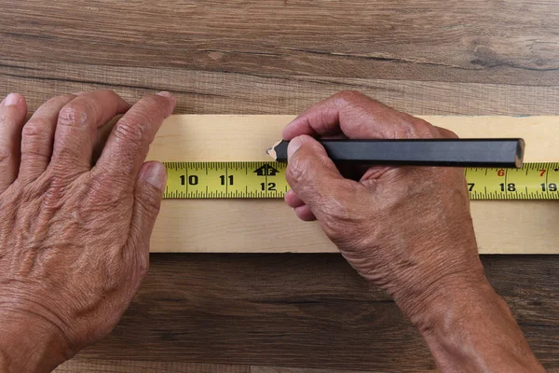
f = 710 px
How far off is the pencil from whoever took this picture? Answer in a sentence.
Answer:
The depth of the pencil is 42.9 centimeters.
How far off is the spot at <275, 35> from whoever took this picture? Answer in a sentence.
Answer:
The depth of the spot at <275, 35> is 57.3 centimeters.
How far off is the spot at <44, 48> from whoever took this picture? Answer in a sentence.
Answer:
The depth of the spot at <44, 48> is 57.1 centimeters.
How far off is the spot at <250, 1> from whoever took this picture? Answer in a sentence.
Answer:
The depth of the spot at <250, 1> is 57.2 centimeters.
How far off is the spot at <204, 91> from whoever took this picture? Answer in a sentence.
Answer:
The depth of the spot at <204, 91> is 57.2 centimeters.
